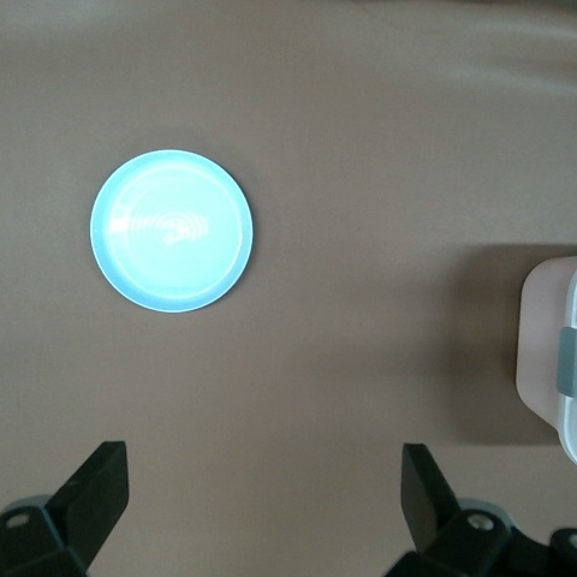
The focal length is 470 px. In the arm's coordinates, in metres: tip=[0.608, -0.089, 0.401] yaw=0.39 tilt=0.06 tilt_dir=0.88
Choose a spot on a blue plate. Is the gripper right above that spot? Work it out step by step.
Blue plate: at (171, 231)
Where the gripper would land: (268, 325)
Offset right in the picture ≈ -0.110 m
Offset up in the picture ≈ 0.116 m
Picture right, in the arm's axes = (cos(yaw), sin(yaw)) = (cos(0.39), sin(0.39)) = (0.925, 0.380)
Picture up, in the arm's axes = (-sin(yaw), cos(yaw)) = (-0.380, 0.925)
Move = offset right × picture right + offset up × picture up = -0.110 × (0.925, 0.380) + 0.116 × (-0.380, 0.925) = (-0.146, 0.066) m
Goal = tip + move = (0.608, -0.089) + (-0.146, 0.066) = (0.462, -0.023) m
Length of the move = √((-0.146)² + 0.066²) = 0.160 m
Lined up (within 0.02 m)? 0.160 ≥ 0.02, so no
